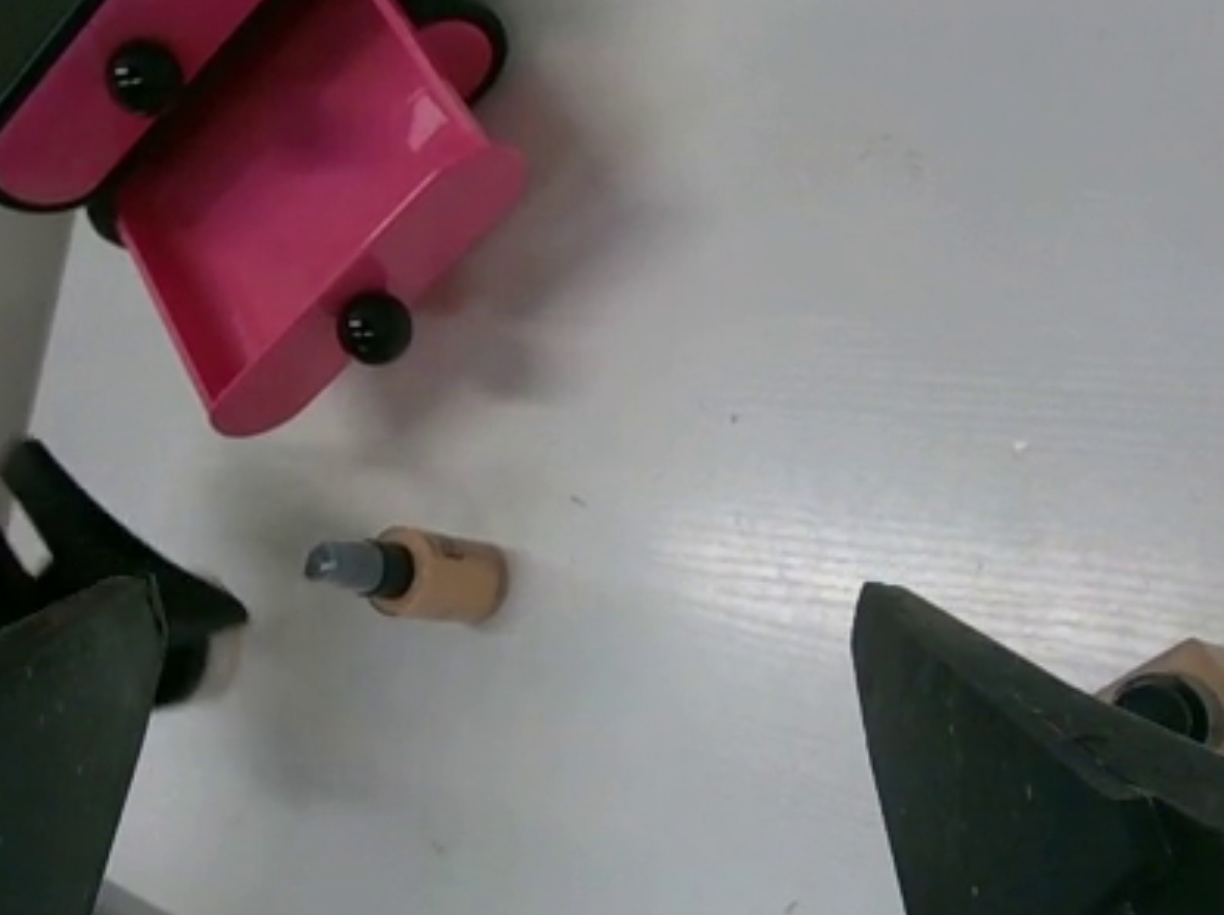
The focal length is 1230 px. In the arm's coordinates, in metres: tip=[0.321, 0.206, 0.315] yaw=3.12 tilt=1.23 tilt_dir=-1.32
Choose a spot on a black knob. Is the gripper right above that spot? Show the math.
Black knob: at (141, 76)
Spot straight below the gripper: (1116, 717)
Offset right in the image ≈ -0.289 m
Offset up in the image ≈ 0.247 m
Image right, in the arm's axes = (cos(yaw), sin(yaw)) = (cos(3.12), sin(3.12)) = (-1.000, 0.022)
Image up, in the arm's axes = (-sin(yaw), cos(yaw)) = (-0.022, -1.000)
Move = offset right × image right + offset up × image up = -0.289 × (-1.000, 0.022) + 0.247 × (-0.022, -1.000) = (0.284, -0.253) m
Goal = tip + move = (0.321, 0.206) + (0.284, -0.253) = (0.605, -0.047) m
Distance to move = √(0.284² + (-0.253)²) = 0.380 m
Lined up (within 0.02 m)? 0.380 ≥ 0.02, so no
